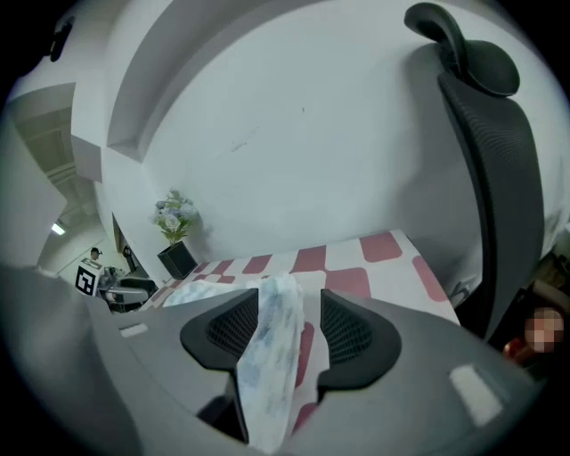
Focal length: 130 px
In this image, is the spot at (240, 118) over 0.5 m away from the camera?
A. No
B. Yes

A

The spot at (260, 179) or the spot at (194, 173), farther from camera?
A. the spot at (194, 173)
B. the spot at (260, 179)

A

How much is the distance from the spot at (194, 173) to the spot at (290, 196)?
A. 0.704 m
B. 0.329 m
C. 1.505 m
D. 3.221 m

B

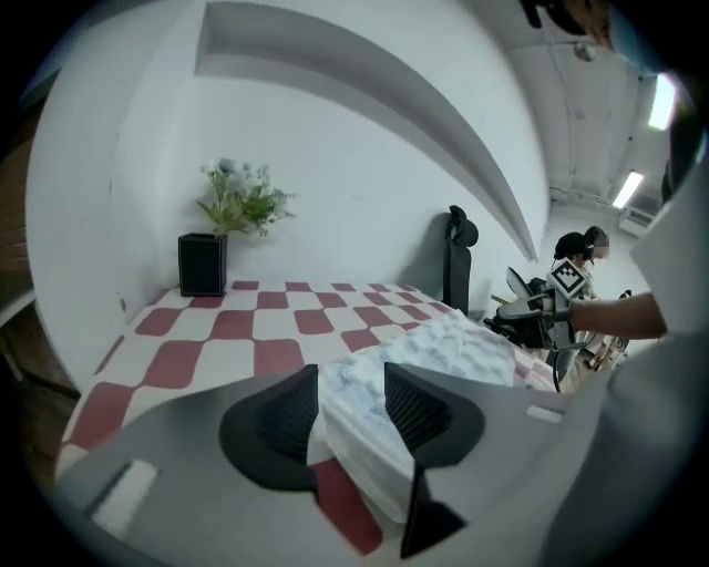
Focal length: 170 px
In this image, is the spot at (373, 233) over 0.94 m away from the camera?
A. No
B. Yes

A

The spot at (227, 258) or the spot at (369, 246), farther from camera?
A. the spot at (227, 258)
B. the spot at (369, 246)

B

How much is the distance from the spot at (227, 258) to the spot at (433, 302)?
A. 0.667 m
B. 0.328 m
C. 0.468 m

A

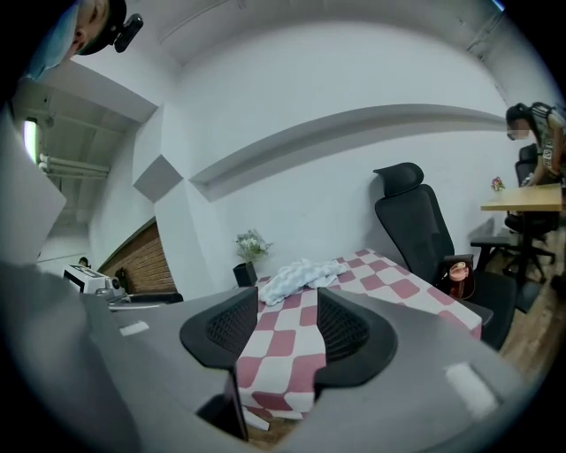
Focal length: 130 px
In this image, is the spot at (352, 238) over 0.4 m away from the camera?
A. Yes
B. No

A

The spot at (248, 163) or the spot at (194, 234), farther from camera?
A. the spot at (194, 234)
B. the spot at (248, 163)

B

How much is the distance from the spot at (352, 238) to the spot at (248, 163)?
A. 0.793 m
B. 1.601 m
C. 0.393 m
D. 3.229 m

A

